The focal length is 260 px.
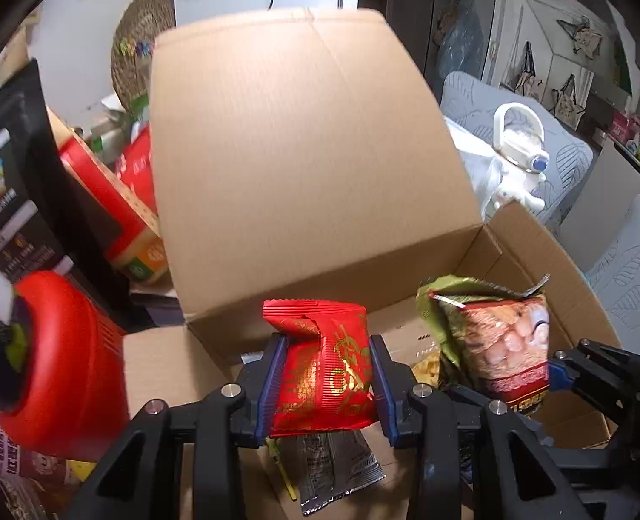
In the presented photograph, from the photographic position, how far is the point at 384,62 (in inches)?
6.86

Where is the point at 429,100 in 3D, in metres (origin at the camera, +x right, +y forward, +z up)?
(0.094, 0.181, 0.140)

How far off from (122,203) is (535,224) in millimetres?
287

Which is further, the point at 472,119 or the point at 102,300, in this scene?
the point at 472,119

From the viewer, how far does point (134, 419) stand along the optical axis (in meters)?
0.05

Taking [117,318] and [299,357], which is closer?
[299,357]

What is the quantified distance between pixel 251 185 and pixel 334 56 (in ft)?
0.43

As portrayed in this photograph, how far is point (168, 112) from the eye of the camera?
13.2 centimetres

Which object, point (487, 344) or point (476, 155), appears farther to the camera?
point (476, 155)

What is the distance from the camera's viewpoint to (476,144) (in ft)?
0.81

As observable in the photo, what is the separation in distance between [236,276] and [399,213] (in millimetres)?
110

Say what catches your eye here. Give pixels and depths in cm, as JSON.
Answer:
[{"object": "red packet", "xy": [325, 367], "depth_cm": 8.9}, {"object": "silver packet", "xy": [332, 469], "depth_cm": 12.1}]

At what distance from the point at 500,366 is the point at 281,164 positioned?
0.15m

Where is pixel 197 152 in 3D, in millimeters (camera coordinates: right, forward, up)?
(-74, 136, 65)

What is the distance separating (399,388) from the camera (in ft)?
0.25

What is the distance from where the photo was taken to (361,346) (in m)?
0.10

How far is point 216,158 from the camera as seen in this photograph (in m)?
0.14

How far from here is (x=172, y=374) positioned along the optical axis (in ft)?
0.33
